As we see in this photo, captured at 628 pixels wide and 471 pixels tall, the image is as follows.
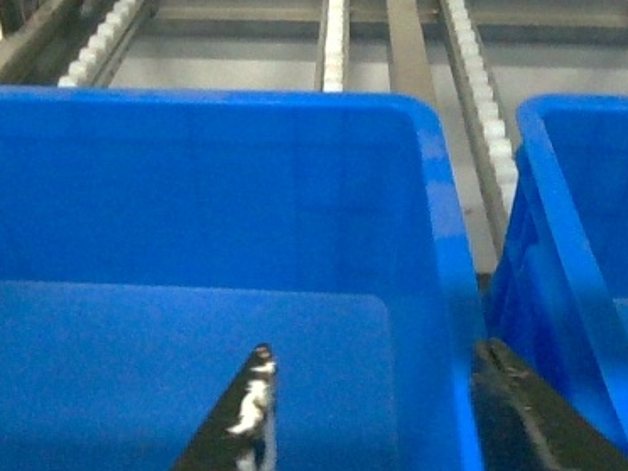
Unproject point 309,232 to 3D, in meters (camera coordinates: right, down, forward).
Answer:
(-0.002, -0.002, 0.448)

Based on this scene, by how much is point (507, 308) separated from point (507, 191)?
0.780 feet

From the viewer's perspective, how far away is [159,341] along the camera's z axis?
1.499 feet

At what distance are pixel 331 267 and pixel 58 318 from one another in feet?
0.622

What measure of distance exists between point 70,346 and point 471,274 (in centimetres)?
28.7

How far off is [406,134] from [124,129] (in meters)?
0.164

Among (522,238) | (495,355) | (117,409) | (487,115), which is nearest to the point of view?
(495,355)

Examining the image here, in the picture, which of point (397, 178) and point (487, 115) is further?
point (487, 115)

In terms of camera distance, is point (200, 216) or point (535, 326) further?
point (200, 216)

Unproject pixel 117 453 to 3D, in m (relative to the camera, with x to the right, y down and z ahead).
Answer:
(-0.114, 0.127, 0.404)

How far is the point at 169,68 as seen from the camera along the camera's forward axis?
3.358 ft

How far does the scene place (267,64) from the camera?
3.314 feet

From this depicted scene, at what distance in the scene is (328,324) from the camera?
46.5cm

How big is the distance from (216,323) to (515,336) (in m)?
0.201

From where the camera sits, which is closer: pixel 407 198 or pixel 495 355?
pixel 495 355

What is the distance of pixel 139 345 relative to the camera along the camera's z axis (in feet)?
1.497

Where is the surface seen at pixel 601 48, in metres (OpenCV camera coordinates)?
(0.422, -0.275, 0.995)

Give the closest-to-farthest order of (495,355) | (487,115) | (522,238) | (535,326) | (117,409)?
(495,355)
(535,326)
(522,238)
(117,409)
(487,115)

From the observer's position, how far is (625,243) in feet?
1.474

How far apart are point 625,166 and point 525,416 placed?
368 millimetres

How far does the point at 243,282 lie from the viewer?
48.3cm

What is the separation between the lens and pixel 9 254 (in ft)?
1.564

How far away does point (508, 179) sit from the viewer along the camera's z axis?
2.071 ft
